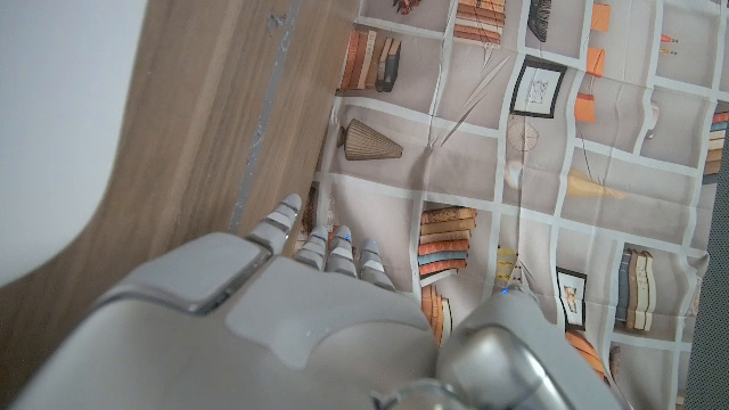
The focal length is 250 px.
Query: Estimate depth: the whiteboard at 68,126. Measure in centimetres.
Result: Depth: 7.2 centimetres.
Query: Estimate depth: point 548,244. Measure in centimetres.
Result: Depth: 51.0 centimetres.
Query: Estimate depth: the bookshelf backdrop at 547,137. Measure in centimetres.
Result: Depth: 52.6 centimetres.
